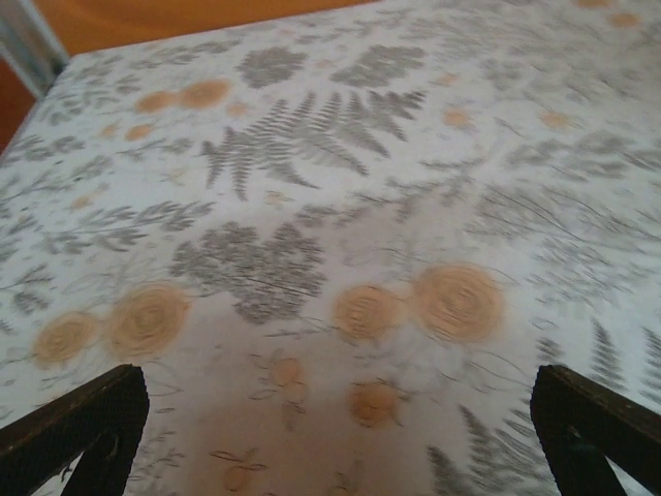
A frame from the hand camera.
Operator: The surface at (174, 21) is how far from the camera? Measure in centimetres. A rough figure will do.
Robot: Around 42 centimetres
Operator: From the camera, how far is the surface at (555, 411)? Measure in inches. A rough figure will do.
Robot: Around 3 inches
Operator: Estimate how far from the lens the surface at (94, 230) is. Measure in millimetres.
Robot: Around 238 millimetres
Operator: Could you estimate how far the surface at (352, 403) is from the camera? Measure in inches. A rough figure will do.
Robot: Around 6 inches
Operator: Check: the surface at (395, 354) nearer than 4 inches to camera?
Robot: No
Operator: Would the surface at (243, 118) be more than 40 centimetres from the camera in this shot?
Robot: No
